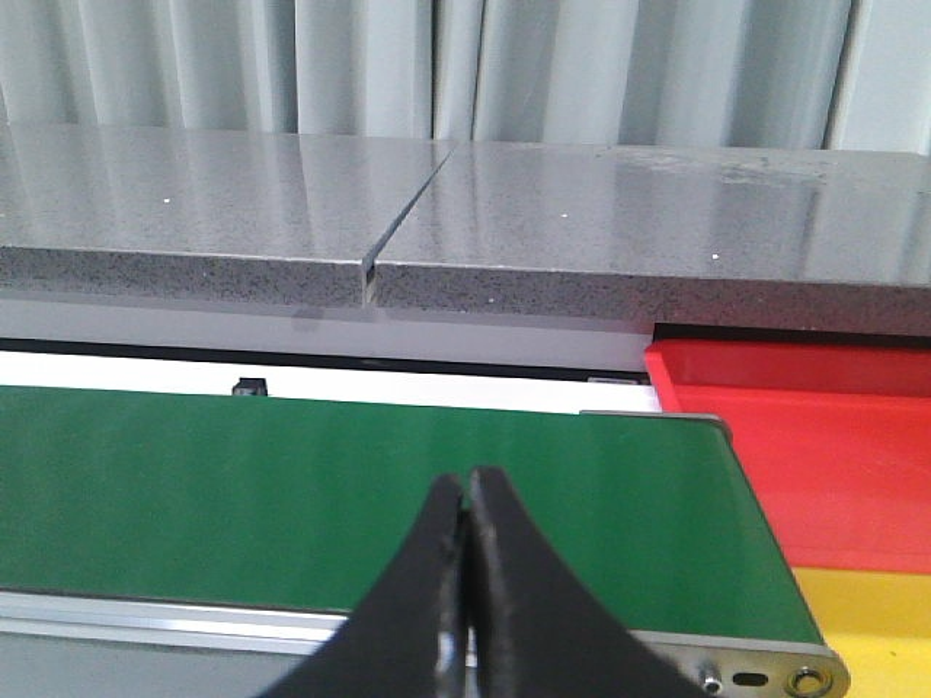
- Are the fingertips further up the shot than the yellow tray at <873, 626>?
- Yes.
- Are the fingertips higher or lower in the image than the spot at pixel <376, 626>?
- Higher.
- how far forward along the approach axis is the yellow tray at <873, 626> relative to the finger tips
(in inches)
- 6.7in.
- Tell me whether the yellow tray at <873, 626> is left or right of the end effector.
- Right.
